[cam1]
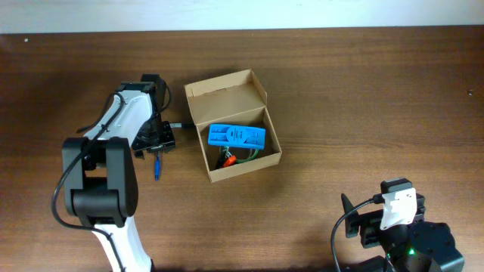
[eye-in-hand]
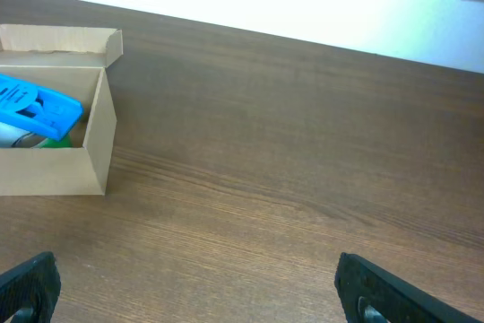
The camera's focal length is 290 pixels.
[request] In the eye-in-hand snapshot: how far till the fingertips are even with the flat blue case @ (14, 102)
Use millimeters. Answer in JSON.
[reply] {"estimate_mm": 254}
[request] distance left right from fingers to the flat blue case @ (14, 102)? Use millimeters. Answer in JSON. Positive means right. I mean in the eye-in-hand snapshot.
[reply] {"right_mm": -213}
